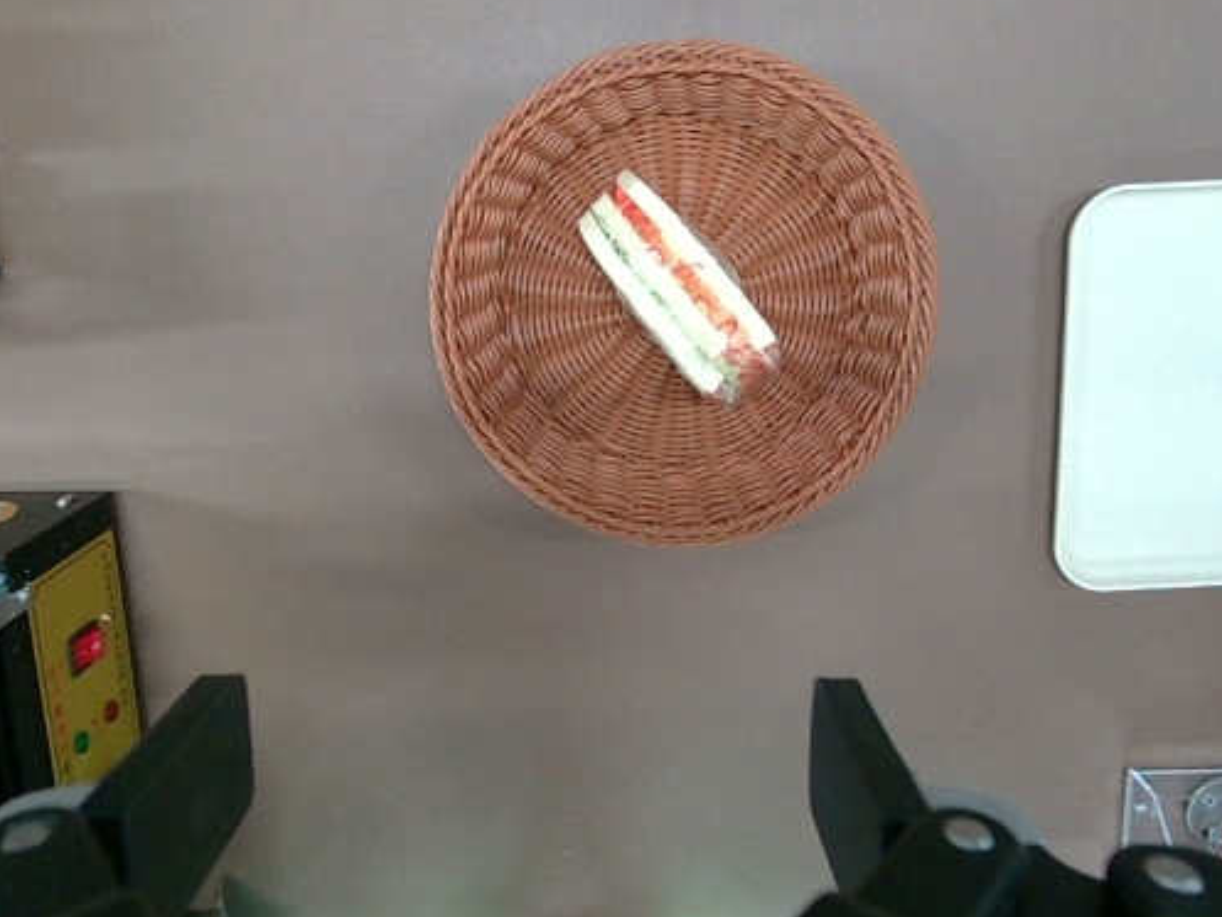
The camera sees the sandwich at a depth of 0.516 m.
A grasp on the sandwich requires a jaw opening of about 0.054 m.
